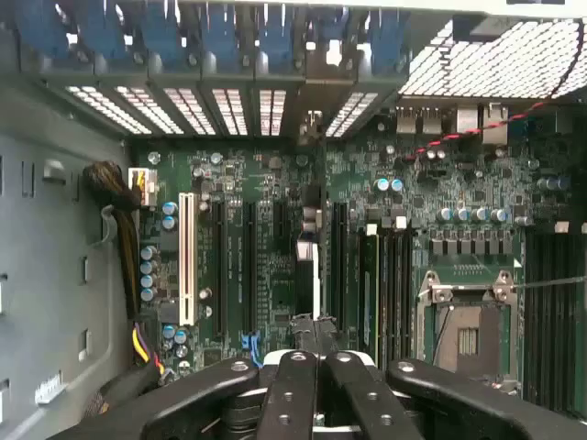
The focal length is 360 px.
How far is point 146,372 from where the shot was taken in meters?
0.22

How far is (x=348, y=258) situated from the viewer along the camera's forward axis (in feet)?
0.81

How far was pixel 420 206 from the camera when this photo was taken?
252 mm

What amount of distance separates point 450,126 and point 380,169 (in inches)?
2.24

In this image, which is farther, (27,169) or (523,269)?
(523,269)

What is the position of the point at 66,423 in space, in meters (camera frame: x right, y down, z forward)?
(-0.107, 0.095, 0.169)

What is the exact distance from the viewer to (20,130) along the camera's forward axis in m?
0.14

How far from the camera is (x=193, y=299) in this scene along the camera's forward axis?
23.1 cm

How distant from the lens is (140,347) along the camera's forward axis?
233mm

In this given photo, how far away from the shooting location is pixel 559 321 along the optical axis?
0.26 metres

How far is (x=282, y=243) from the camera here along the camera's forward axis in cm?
24.5

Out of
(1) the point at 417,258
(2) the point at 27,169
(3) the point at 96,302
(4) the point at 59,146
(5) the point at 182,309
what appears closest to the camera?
(2) the point at 27,169

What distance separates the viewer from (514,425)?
0.08 metres

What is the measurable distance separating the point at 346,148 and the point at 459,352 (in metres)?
0.17

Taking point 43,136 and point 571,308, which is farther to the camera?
point 571,308

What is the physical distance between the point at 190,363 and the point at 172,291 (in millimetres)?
49

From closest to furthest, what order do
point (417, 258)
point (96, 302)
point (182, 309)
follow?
point (96, 302)
point (182, 309)
point (417, 258)

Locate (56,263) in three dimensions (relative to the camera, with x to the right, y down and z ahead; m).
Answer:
(-0.107, 0.018, 0.162)

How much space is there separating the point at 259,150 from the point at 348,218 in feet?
0.25

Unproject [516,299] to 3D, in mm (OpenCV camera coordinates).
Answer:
(162, 54, 258)

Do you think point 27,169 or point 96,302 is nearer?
point 27,169

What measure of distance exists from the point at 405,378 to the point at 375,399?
0.66 inches

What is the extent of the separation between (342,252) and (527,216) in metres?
0.14
